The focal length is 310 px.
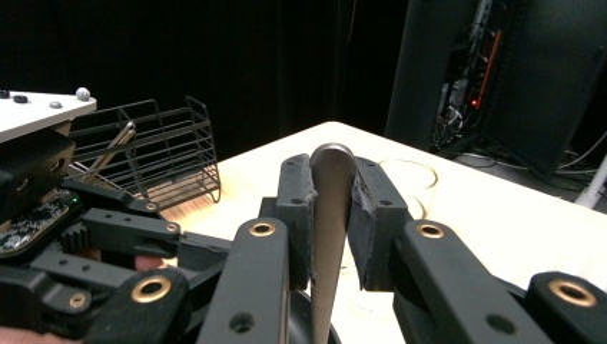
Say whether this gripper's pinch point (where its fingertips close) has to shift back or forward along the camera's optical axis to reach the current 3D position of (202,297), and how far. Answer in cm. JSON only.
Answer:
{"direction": "back", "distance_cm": 4.5}

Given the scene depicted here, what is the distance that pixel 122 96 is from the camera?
102.3 cm

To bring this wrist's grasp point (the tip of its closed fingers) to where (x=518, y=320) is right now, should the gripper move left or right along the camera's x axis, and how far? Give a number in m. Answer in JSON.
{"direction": "right", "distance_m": 0.024}

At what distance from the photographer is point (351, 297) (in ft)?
1.02

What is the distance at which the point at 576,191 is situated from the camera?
5.020 feet

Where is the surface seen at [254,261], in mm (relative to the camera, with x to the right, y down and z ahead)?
(-10, 18, 61)

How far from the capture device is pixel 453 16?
1.30 m

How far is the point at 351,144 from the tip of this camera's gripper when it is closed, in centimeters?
52.2

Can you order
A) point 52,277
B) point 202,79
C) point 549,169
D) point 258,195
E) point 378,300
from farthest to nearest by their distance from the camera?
point 549,169 → point 202,79 → point 258,195 → point 378,300 → point 52,277

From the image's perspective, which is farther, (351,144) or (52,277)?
(351,144)

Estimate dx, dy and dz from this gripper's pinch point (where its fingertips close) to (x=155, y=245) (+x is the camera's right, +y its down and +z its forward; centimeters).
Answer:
(-9.2, 3.5, 6.2)

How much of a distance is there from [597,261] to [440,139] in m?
1.44

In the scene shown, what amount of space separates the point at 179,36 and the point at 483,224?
1082 mm

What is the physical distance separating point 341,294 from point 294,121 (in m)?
1.30

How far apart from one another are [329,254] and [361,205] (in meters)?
0.04

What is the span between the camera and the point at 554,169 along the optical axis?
1412mm

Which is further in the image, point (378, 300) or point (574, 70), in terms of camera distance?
point (574, 70)

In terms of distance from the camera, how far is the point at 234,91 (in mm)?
1278

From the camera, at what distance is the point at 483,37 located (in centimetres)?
169.2

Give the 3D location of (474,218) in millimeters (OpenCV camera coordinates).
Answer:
(230, 62, 414)

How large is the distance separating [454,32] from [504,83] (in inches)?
24.51

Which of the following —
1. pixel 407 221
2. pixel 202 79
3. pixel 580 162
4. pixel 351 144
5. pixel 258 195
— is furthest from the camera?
pixel 580 162

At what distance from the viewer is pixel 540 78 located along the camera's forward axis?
1.46m

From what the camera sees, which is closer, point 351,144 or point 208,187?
point 208,187

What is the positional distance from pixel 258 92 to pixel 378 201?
1347 mm

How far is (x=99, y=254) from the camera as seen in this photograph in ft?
0.58

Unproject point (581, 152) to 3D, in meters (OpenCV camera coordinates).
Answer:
(1.458, -0.100, 1.611)
